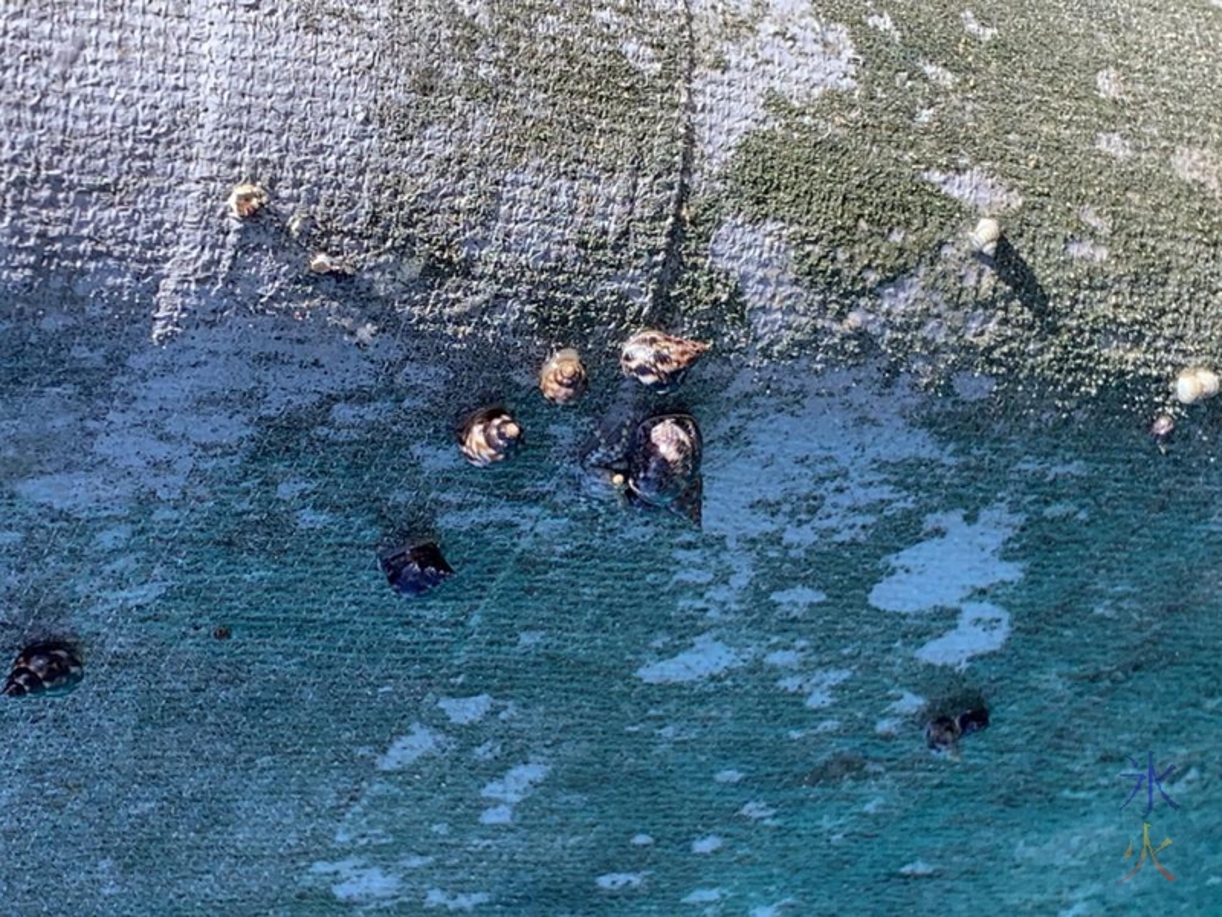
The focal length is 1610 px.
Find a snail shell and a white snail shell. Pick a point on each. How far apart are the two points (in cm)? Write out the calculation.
Snail shell: pixel (668, 465), depth ≈ 26.2 cm
White snail shell: pixel (659, 358), depth ≈ 25.6 cm
Difference in the image plane ≈ 1.7 cm
Depth difference = 26.2 − 25.6 = 0.6 cm
Straight-line distance = √(difference in the image plane² + depth difference²) = √(1.7² + 0.6²) = 1.8 cm
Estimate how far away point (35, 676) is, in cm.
26.5
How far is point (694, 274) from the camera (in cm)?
26.1
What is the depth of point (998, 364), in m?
0.28
